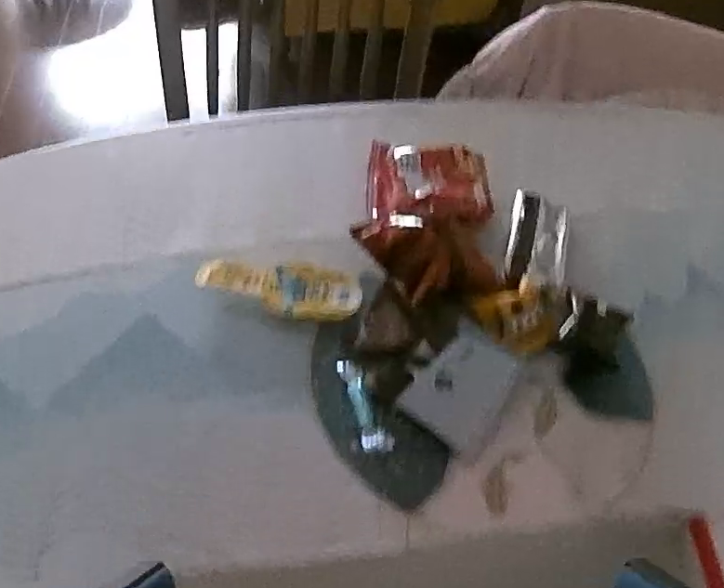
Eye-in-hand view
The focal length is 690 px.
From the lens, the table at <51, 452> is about 0.41 m away.
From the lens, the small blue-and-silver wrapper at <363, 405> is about 0.45 m away.
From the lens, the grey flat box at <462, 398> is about 0.44 m away.
